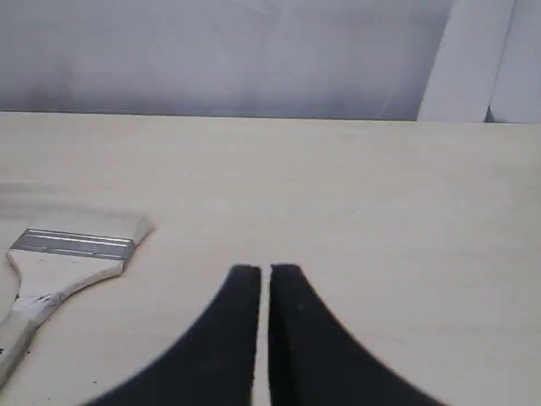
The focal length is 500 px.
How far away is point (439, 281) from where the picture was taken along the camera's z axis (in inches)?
16.61

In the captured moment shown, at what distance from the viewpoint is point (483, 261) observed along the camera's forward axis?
451mm

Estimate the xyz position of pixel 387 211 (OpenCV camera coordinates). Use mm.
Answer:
(117, 9, 508)

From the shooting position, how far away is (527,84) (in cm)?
69.7

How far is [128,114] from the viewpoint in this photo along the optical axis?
70.4 cm

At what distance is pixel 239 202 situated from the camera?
502mm

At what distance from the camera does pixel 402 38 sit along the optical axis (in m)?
0.69

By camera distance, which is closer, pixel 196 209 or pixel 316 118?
pixel 196 209

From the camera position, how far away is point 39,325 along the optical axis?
0.35 m

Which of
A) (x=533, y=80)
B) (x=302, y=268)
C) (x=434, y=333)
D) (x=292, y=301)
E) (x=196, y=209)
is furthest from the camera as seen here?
(x=533, y=80)

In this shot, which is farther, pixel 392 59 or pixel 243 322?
pixel 392 59

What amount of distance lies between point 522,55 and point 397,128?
185 mm

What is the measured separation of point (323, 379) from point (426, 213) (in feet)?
1.53

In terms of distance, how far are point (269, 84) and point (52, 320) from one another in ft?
1.50

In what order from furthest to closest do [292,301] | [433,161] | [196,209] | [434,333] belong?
[433,161]
[196,209]
[434,333]
[292,301]

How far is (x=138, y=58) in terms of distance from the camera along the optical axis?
0.67m

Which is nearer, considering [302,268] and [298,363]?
[298,363]

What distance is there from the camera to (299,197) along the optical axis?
521 millimetres

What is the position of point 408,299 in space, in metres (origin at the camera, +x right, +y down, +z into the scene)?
(0.108, 0.075, 0.401)

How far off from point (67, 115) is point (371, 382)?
662mm

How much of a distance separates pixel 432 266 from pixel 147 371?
40.1 cm

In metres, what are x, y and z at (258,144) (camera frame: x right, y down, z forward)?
(-0.015, -0.073, 0.621)

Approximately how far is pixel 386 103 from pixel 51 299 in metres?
0.54
